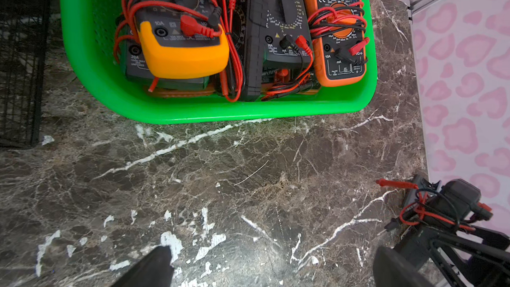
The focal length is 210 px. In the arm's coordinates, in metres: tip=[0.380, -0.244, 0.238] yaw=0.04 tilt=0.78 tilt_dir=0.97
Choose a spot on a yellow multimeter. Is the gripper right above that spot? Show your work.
Yellow multimeter: at (183, 54)
Spot straight below the gripper: (187, 198)
Offset right in the image ≈ -0.032 m
Offset up in the image ≈ 0.115 m
Image right, in the arm's axes = (cos(yaw), sin(yaw)) = (cos(0.04), sin(0.04)) = (0.999, 0.040)
Image up, in the arm's axes = (-sin(yaw), cos(yaw)) = (-0.040, 0.999)
Move = offset right × image right + offset up × image up = -0.032 × (0.999, 0.040) + 0.115 × (-0.040, 0.999) = (-0.037, 0.114) m
New position = tip + move = (0.380, -0.244) + (-0.037, 0.114) = (0.343, -0.130) m
Length of the move = √((-0.037)² + 0.114²) = 0.120 m
Lined up (within 0.02 m)? 0.120 ≥ 0.02, so no
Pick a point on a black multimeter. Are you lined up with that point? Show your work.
Black multimeter: at (276, 14)
Spot straight below the gripper: (187, 198)
Offset right in the image ≈ 0.076 m
Offset up in the image ≈ 0.214 m
Image right, in the arm's axes = (cos(yaw), sin(yaw)) = (cos(0.04), sin(0.04)) = (0.999, 0.040)
Image up, in the arm's axes = (-sin(yaw), cos(yaw)) = (-0.040, 0.999)
Move = offset right × image right + offset up × image up = 0.076 × (0.999, 0.040) + 0.214 × (-0.040, 0.999) = (0.067, 0.217) m
New position = tip + move = (0.380, -0.244) + (0.067, 0.217) = (0.447, -0.027) m
Length of the move = √(0.067² + 0.217²) = 0.227 m
Lined up (within 0.02 m)? 0.227 ≥ 0.02, so no
